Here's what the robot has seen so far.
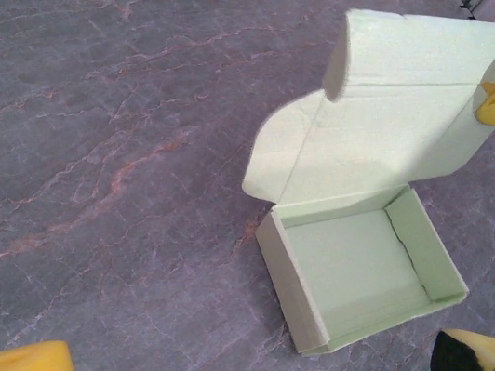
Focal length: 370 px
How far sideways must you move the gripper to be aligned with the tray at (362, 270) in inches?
The left/right displacement of the tray at (362, 270) relative to the tool tip is 3.9 inches right.
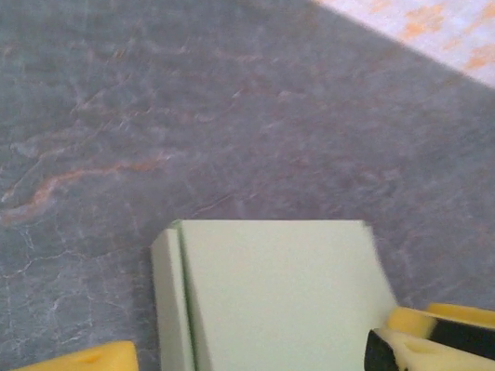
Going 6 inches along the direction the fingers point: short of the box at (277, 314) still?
no
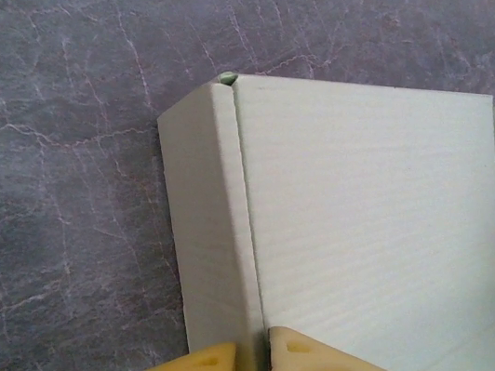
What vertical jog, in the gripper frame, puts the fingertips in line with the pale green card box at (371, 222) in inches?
In the tool frame, the up-or-down offset from the tool line to the pale green card box at (371, 222) is 0.8 inches up.
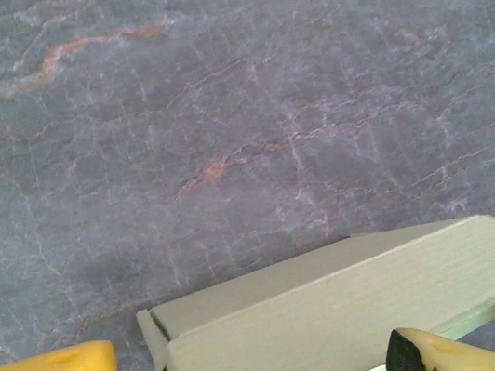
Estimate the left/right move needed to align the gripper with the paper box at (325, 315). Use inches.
The sideways correction needed to align the end effector with the paper box at (325, 315) is 1.0 inches right.
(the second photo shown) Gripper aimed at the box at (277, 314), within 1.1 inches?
no
